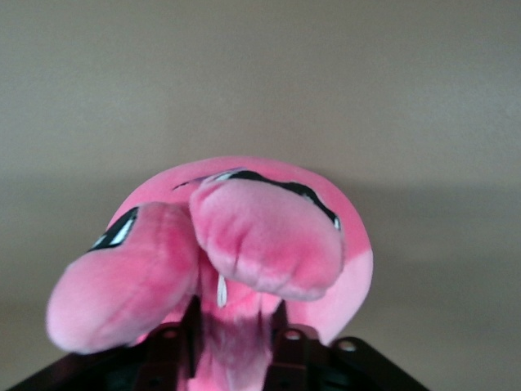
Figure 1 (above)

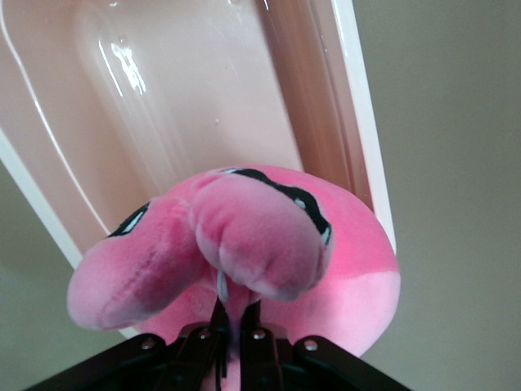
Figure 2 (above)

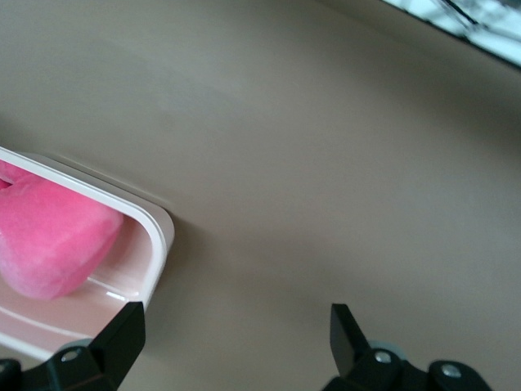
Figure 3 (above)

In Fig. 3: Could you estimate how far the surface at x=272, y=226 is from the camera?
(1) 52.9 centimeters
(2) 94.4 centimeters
1
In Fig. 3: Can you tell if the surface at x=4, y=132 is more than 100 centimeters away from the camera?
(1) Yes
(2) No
2
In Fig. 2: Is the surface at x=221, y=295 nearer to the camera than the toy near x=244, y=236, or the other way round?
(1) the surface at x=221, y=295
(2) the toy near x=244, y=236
2
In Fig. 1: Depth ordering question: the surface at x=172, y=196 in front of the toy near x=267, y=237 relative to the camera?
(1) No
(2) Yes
1
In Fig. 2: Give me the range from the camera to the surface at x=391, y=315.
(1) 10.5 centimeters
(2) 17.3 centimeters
2
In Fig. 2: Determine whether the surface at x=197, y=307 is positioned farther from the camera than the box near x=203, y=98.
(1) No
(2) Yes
1
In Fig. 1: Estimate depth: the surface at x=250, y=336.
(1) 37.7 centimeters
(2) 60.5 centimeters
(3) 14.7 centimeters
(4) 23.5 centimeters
3
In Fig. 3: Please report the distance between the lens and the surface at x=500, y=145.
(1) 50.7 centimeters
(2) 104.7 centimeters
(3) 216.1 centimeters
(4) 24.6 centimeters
1
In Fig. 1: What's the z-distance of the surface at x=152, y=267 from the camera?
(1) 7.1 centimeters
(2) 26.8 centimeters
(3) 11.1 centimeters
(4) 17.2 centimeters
3
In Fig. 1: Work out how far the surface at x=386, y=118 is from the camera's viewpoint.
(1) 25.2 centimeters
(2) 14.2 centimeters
1
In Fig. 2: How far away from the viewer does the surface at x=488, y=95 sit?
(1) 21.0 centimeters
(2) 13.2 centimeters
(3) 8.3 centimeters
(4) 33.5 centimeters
4
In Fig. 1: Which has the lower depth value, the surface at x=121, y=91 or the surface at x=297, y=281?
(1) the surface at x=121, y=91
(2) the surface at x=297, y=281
2
